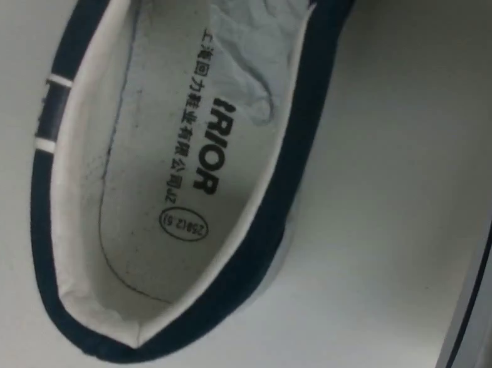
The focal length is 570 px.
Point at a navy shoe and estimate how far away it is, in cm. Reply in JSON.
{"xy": [165, 180], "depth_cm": 19.6}
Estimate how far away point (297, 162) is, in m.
0.15
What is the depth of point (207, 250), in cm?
19.6
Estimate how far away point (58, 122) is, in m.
0.15
